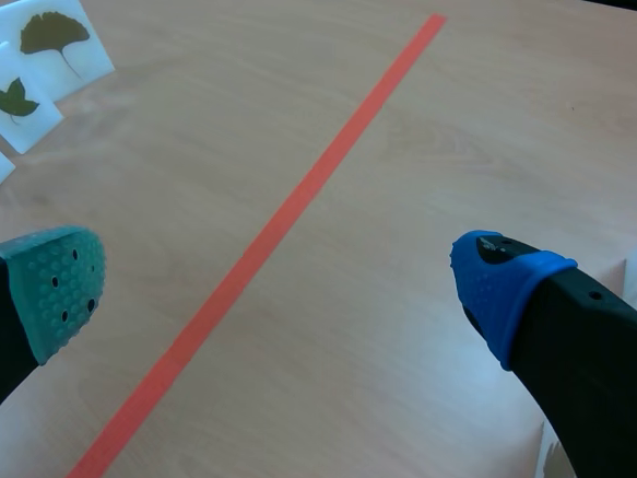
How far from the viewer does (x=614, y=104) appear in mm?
411

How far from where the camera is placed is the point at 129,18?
57.9 centimetres

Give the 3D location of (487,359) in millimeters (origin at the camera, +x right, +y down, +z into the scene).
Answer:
(117, 83, 295)

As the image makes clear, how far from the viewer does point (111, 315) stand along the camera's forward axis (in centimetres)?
34.0

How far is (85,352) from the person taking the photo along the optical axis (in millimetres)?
325

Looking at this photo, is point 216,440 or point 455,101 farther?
point 455,101

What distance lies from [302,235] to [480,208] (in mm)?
153

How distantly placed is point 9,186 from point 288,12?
38.7cm

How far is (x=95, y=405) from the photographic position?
0.994ft

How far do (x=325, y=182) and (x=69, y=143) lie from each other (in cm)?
28.3

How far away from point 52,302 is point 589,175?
411mm

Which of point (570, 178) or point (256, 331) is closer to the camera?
point (256, 331)

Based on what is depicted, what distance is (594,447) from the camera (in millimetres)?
71

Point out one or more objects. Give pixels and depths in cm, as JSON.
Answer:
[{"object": "ginkgo card", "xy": [56, 31], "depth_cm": 44.6}, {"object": "small-leaf card", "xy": [13, 98], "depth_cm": 42.8}]

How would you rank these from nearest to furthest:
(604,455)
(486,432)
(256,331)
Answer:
1. (604,455)
2. (486,432)
3. (256,331)

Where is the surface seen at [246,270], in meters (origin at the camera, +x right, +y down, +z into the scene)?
(-0.059, 0.026, 0.351)

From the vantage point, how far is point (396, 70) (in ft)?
1.537

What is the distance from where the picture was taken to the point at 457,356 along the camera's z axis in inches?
11.74
